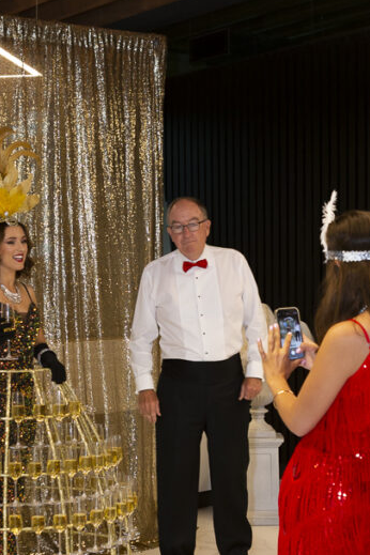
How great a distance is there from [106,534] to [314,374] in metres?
3.19

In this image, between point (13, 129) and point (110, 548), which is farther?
point (13, 129)

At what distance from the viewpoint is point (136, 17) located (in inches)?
307

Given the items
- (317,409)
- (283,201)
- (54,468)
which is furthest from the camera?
(283,201)

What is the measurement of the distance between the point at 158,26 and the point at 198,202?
375 centimetres

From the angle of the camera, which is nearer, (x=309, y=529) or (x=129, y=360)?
(x=309, y=529)

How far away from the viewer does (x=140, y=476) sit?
526 cm

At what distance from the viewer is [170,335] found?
4.57 m

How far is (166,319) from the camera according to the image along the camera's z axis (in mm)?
4585

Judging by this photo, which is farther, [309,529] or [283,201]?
[283,201]

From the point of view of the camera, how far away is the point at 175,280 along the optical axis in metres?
4.59

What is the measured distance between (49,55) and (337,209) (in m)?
2.52

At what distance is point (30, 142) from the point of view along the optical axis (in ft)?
16.4

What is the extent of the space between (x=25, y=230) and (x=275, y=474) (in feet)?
7.75

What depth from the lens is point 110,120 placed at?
525cm

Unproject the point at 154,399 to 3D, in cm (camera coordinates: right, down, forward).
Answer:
(-13, 53, 455)

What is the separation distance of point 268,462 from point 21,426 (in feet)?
6.66

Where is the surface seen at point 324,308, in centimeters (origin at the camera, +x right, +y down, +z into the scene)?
(33, 7, 247)

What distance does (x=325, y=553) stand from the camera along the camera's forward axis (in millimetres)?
2396

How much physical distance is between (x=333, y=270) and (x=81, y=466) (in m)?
1.71

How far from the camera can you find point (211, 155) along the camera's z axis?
7951mm

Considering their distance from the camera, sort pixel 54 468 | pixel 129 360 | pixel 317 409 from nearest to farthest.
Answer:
pixel 317 409 < pixel 54 468 < pixel 129 360

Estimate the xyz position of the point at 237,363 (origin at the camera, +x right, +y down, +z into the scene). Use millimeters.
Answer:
(233, 376, 4602)
